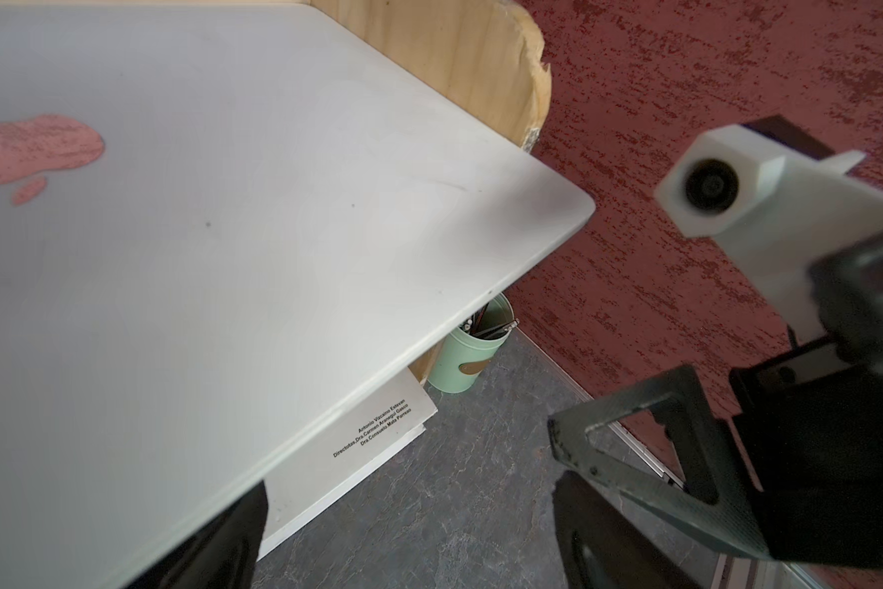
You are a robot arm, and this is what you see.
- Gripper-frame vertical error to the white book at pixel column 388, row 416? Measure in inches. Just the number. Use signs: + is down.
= 4.2
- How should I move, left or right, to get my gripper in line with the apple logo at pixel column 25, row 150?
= left
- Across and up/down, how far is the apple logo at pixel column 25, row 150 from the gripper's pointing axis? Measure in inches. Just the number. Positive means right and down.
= (-5.5, -3.1)
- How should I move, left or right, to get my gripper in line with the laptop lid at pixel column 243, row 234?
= left
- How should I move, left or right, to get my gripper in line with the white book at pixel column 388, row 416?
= left
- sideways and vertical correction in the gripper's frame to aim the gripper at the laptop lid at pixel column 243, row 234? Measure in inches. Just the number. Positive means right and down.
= (-2.3, -2.1)
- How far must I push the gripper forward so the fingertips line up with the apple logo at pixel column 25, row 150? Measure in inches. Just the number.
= 2.8
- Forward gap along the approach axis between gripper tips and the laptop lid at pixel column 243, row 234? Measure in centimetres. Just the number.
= 5.2
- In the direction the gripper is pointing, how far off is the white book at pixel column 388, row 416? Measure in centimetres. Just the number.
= 13.2
